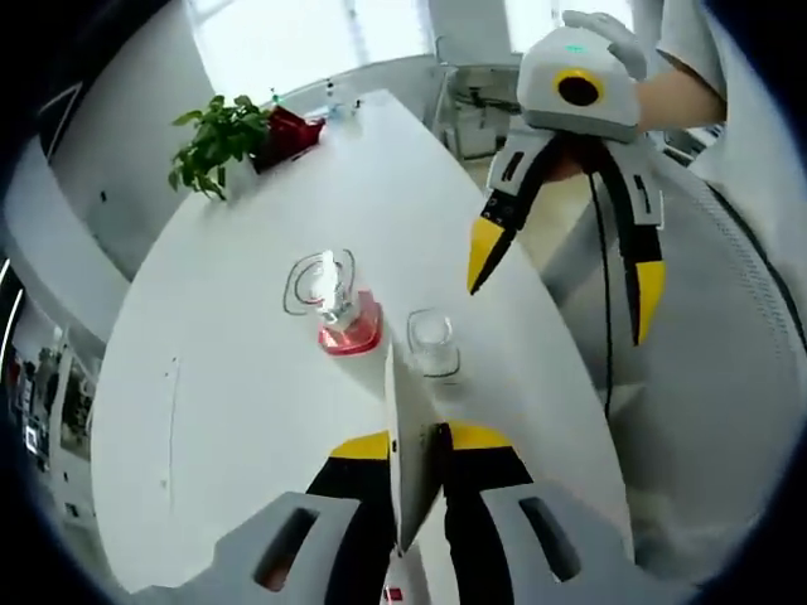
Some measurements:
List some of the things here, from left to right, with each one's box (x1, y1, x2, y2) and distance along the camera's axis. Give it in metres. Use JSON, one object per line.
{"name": "green potted plant", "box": [168, 96, 271, 200], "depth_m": 0.507}
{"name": "clear bottle", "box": [284, 250, 387, 401], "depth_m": 0.146}
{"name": "clear bottle", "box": [325, 78, 344, 118], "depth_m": 0.972}
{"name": "clear glass cup", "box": [407, 308, 460, 382], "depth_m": 0.148}

